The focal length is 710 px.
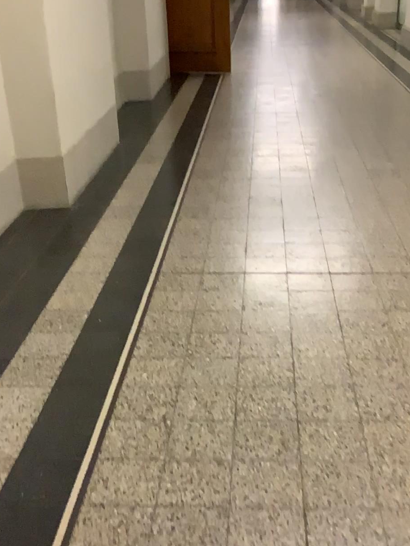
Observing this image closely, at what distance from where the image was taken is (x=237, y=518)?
1839mm

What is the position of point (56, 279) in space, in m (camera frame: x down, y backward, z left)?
(0.03, -3.31, 0.68)

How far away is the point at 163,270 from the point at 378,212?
142cm

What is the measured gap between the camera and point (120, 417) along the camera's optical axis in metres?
2.30

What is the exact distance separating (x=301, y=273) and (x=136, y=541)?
5.91ft

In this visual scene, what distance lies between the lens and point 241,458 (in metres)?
2.07

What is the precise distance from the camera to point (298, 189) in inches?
177

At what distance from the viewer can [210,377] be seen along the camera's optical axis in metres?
2.49

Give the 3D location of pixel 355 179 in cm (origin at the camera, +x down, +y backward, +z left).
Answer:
(-61, -468, -98)

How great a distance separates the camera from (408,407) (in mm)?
2295

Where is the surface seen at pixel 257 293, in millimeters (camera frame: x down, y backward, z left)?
(90, -3133, -233)

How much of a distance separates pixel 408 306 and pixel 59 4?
2.73 m

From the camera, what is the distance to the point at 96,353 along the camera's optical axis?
8.76ft

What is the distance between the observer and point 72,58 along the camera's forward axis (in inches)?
186

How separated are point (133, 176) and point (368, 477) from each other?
128 inches

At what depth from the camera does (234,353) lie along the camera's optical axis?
2.64 metres

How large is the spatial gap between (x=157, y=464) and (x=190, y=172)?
3038 mm
